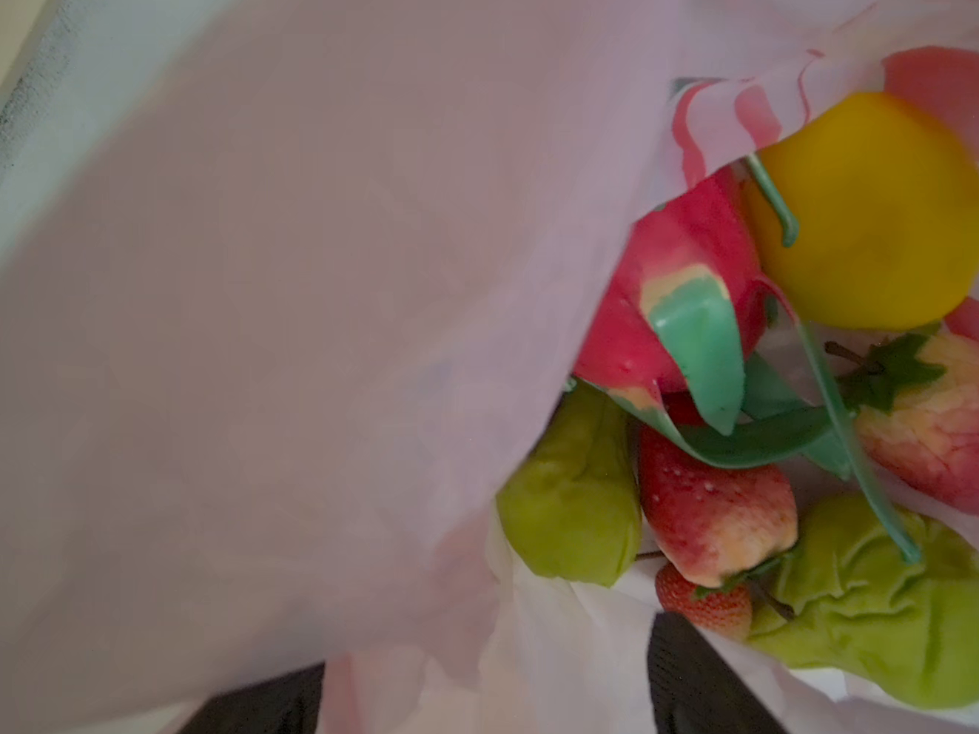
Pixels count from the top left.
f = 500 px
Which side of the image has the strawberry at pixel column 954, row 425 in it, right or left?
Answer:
Right.
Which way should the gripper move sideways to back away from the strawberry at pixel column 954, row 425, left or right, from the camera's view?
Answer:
Left.
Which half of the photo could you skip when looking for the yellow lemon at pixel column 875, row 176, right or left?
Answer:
Left.
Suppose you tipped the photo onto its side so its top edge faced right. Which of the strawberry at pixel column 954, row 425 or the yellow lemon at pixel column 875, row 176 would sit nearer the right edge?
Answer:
The yellow lemon.
